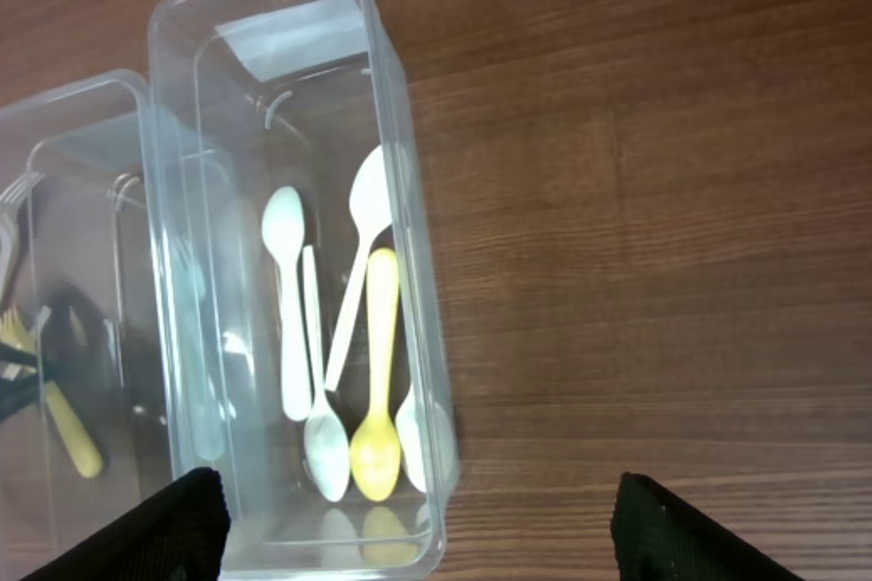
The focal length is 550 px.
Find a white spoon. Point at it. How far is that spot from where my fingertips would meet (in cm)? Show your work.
Where the fingertips would meet: at (417, 497), depth ~ 9.5 cm
White spoon: at (283, 215), depth ~ 37.6 cm
Ahead = object depth - fingertip depth = 37.6 - 9.5 = 28.1 cm
Right of the fingertips ~ -9.3 cm
Down from the fingertips ~ -9.1 cm
Total distance = sqrt(ahead**2 + right**2 + down**2) = sqrt(28.1**2 + (-9.3)**2 + (-9.1)**2) = 31.0 cm
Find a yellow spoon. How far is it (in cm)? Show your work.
Position in the image: (377, 447)
Edges: (374, 252), (374, 499)
Apparent size = 499 - 252 = 247 px
Physical size ~ 15.7 cm
Depth = focal length * physical size / apparent size = 550 * 15.7 / 247 = 35.0 cm
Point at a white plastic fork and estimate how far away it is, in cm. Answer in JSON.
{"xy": [7, 205], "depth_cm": 35.1}
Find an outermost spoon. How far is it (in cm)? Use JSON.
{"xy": [325, 430], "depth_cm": 35.5}
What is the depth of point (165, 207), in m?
0.304
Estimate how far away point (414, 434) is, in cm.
33.8
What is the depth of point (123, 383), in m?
0.411
